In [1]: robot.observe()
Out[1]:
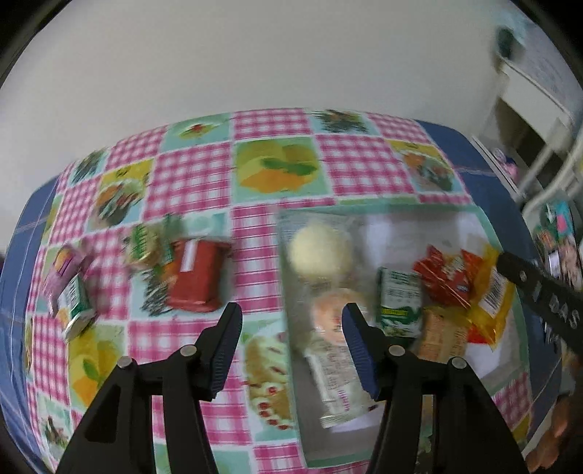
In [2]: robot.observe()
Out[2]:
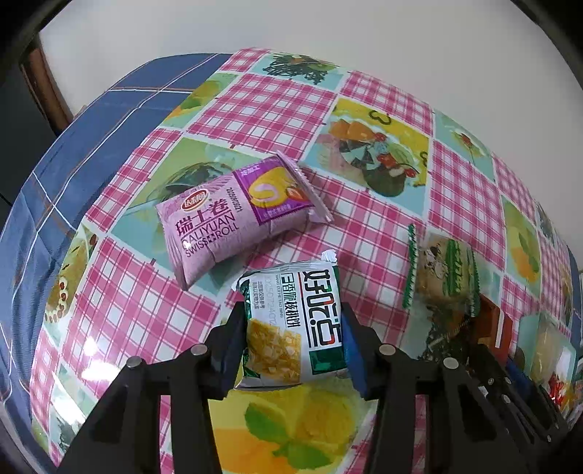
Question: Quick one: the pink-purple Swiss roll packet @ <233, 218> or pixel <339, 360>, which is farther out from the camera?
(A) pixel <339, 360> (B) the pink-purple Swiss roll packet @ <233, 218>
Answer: B

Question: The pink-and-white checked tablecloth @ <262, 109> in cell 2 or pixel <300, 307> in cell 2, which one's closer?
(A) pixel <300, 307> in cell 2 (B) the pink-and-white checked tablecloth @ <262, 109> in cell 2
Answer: A

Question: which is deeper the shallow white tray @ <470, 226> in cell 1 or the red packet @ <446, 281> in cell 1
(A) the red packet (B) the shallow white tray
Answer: B

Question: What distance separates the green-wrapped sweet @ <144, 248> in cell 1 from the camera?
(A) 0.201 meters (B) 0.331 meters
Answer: A

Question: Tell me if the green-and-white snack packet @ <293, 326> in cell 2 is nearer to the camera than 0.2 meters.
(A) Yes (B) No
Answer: A

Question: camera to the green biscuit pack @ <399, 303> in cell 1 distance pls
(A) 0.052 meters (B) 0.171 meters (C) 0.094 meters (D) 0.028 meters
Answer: B

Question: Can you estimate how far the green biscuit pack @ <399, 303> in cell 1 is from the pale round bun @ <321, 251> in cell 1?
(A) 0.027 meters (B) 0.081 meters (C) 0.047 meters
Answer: B

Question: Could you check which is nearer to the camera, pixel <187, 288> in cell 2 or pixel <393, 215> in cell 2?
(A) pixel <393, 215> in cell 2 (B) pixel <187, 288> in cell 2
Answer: B

